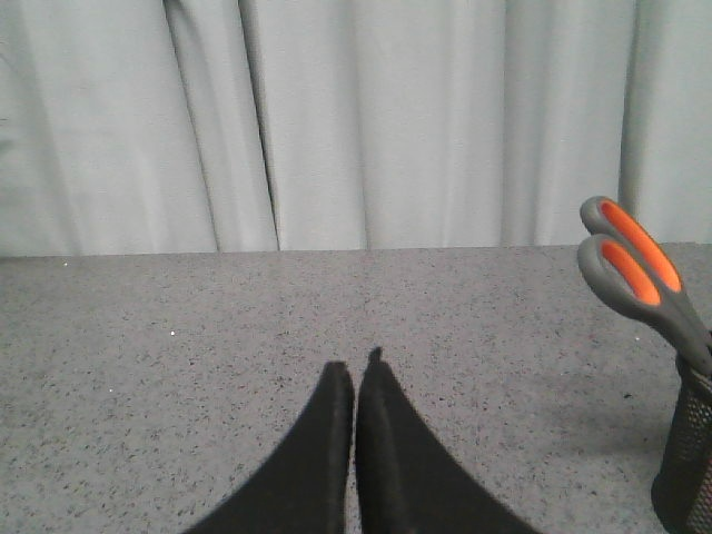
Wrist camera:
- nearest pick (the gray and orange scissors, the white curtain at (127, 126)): gray and orange scissors
